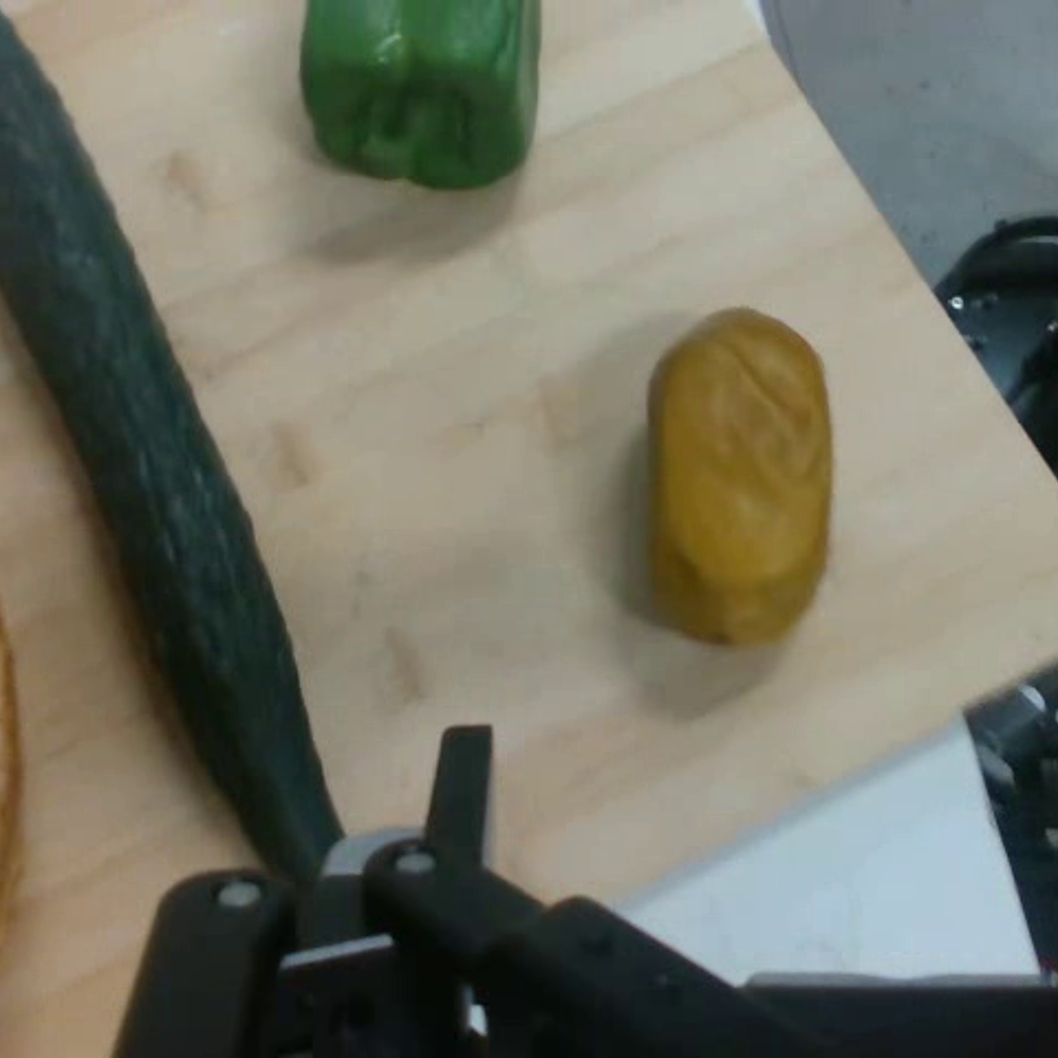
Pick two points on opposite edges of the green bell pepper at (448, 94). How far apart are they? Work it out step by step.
Real span: about 6.7 cm
Opposite edges: (303, 94), (536, 94)
Apparent span = 536 - 303 = 233 px
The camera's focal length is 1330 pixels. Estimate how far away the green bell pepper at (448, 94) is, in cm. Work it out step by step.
Distance = focal length * real span / apparent span = 1330 * 6.7 / 233 = 38.2 cm
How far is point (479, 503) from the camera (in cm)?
38.5
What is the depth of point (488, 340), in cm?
39.9
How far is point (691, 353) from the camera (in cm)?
34.5
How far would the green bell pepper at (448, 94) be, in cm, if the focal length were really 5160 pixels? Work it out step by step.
Distance = focal length * real span / apparent span = 5160 * 6.7 / 233 = 148.4 cm
